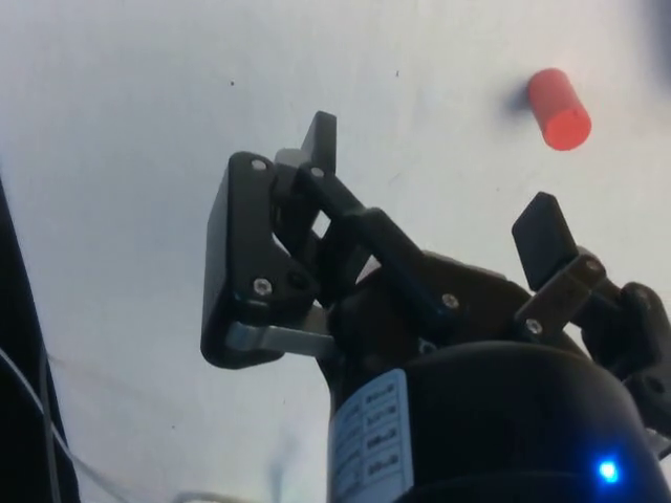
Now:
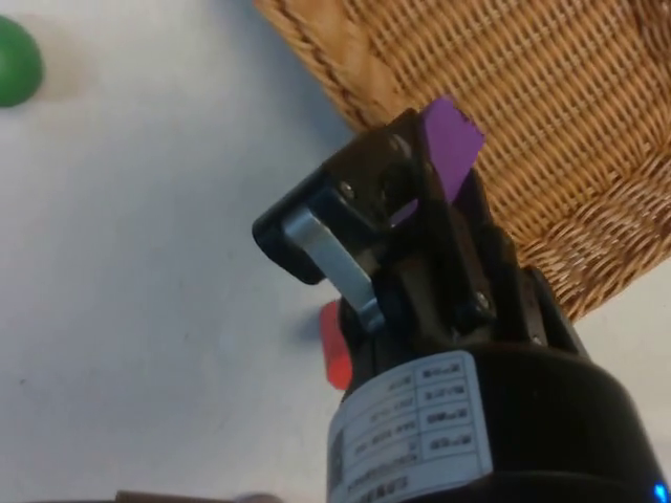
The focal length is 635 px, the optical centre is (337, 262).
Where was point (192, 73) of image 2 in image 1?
out of view
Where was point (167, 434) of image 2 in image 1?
[343, 173]
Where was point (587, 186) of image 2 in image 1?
out of view
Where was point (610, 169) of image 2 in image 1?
out of view
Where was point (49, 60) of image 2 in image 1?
out of view
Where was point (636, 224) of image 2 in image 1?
out of view
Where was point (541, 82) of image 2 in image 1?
out of view
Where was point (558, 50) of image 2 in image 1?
out of view
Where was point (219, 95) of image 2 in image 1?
out of view
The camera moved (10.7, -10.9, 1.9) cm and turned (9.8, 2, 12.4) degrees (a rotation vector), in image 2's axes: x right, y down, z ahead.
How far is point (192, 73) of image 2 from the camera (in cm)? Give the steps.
Same point in image 1: out of view, so can't triangulate
Depth: about 34.8 cm
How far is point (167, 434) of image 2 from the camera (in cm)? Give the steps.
Same point in image 1: (343, 173)
Lens distortion: small
With the camera's turn undone = (343, 173) rotated by (-9.8, -2, -12.4) degrees = (314, 285)
Shift in y = 285 - 434 = -149 px
Pixels from centre = 285 - 262 = 23 px
Depth = (focal length * move down - pixels from centre * move ahead) / shift = (635 * (-10.9) - 23 * 1.9) / (-149) = (-6921.5 - 43.7) / (-149) = -6965.2 / (-149) = 46.7 cm
